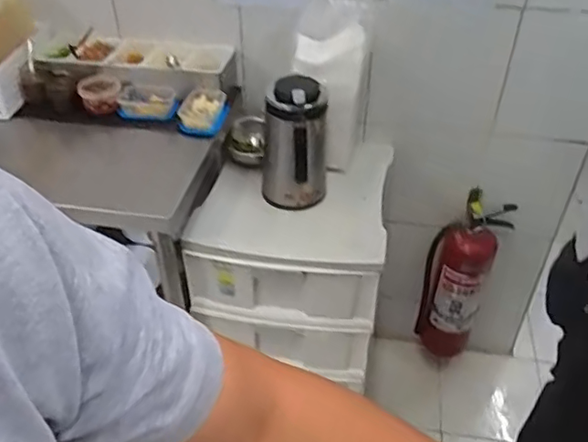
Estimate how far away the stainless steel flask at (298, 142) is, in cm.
120.8
